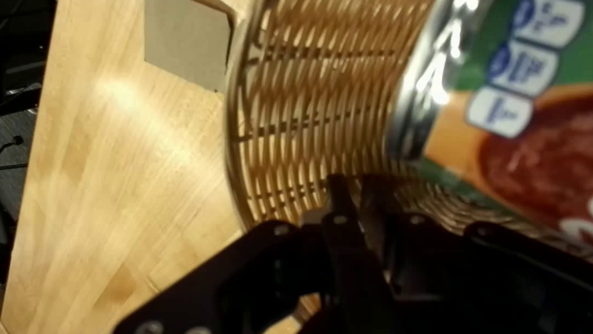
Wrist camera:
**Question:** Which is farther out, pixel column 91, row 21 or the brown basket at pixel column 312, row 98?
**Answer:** Pixel column 91, row 21

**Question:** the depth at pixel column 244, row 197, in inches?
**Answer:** 5.8 inches

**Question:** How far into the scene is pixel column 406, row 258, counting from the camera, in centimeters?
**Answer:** 12.0 centimeters

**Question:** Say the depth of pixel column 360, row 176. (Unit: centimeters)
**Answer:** 17.3 centimeters

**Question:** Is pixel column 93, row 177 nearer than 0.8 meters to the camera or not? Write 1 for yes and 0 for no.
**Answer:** 1

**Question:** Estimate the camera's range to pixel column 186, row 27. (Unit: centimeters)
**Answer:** 21.1 centimeters

